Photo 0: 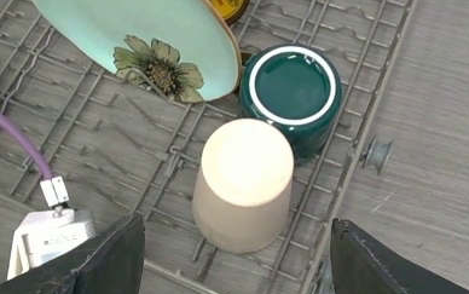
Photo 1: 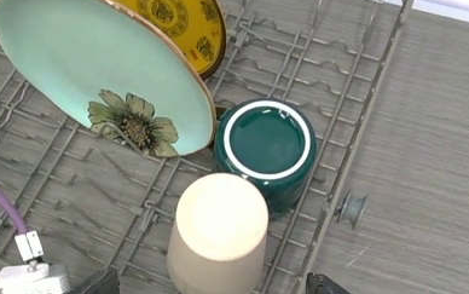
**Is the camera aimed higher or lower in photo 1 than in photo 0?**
Higher

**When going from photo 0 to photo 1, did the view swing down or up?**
Up

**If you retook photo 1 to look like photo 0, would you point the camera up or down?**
Down

